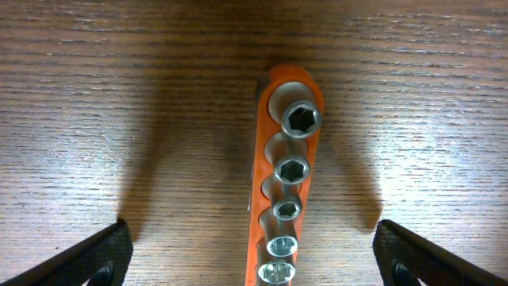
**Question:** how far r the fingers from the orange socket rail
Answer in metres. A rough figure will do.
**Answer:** Close to 0.06m.

